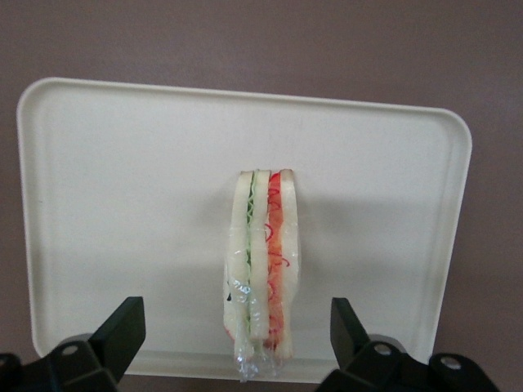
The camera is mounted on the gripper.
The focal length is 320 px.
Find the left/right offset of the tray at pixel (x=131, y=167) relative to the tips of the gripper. Left 10.0cm
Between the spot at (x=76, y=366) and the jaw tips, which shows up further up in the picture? The jaw tips
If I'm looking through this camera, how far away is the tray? 27.1cm
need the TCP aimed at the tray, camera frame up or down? Up
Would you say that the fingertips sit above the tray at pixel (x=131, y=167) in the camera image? No
